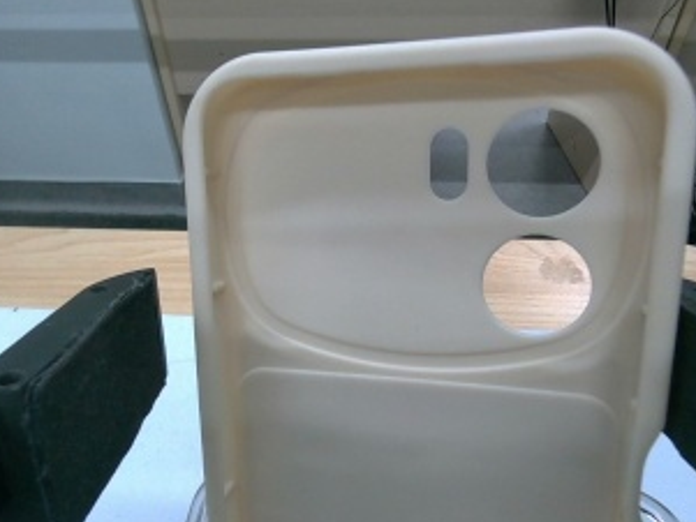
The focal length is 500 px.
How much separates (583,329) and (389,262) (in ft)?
0.12

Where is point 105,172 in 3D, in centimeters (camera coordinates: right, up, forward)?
(-69.2, 25.4, 141.5)

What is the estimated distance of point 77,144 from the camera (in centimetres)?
135.8

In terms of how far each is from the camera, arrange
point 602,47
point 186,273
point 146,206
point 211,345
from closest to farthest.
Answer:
point 602,47 → point 211,345 → point 186,273 → point 146,206

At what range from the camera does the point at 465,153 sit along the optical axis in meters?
0.08

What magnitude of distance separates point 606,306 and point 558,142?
1.78 metres

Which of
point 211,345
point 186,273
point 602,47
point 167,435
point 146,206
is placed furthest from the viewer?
point 146,206

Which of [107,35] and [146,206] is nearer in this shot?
[107,35]

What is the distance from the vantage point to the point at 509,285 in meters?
0.28

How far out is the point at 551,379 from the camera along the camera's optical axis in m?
0.09

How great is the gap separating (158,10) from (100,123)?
346 millimetres

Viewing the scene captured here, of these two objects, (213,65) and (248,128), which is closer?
(248,128)

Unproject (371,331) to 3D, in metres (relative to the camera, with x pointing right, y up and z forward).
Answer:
(0.004, -0.013, 0.089)

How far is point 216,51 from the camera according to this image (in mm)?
1210

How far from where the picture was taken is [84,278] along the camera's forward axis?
29.9 cm

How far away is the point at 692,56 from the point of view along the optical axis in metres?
1.12

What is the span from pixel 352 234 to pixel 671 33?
1325 mm

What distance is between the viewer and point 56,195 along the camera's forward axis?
57.69 inches

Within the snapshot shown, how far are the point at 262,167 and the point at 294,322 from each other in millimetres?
28

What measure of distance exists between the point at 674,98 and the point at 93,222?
5.082 feet

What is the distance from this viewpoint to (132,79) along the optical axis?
1.23 metres

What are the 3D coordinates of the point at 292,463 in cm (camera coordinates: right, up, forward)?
(-1.1, -4.0, 9.9)

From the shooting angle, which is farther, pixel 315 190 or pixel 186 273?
pixel 186 273
